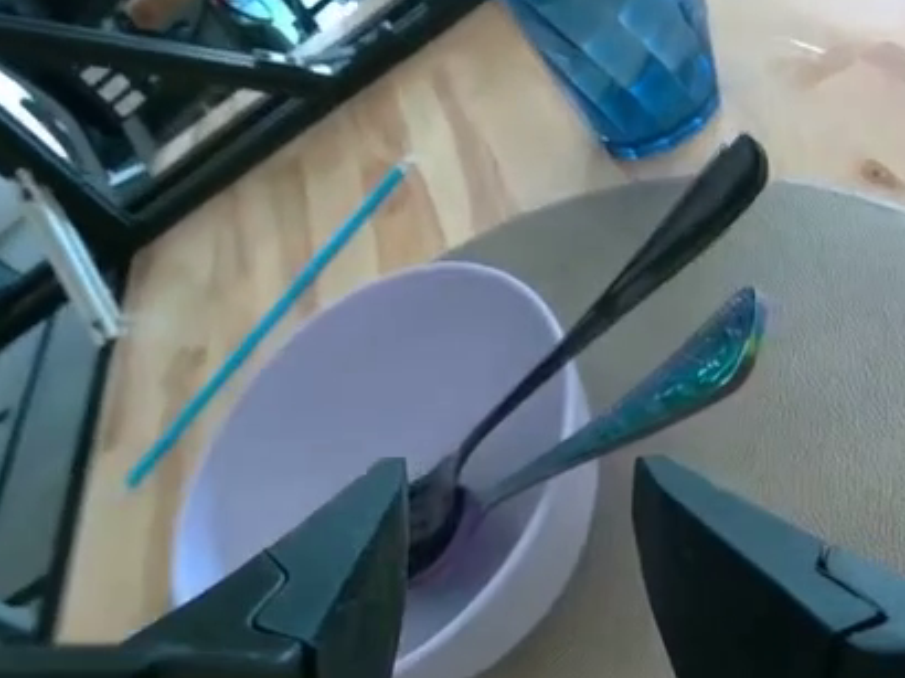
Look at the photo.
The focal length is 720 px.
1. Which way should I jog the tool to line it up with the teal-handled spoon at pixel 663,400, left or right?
right
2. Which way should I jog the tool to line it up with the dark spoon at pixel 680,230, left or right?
right
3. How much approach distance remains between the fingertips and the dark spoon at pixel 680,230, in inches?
2.8 inches
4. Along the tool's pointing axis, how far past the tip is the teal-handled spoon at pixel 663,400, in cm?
2.9 centimeters
